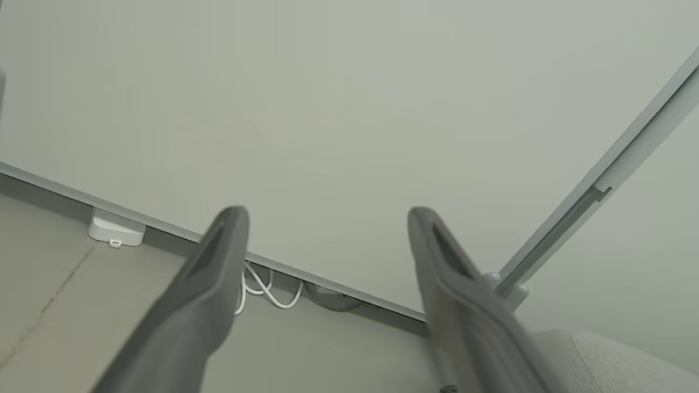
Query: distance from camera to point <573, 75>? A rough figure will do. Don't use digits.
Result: sixty-nine centimetres
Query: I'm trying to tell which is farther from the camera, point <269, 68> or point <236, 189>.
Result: point <236, 189>
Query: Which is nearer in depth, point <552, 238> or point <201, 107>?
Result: point <201, 107>
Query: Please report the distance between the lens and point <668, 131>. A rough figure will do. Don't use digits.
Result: seventy-five centimetres
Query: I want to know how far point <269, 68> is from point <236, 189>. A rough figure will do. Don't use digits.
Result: twenty-two centimetres
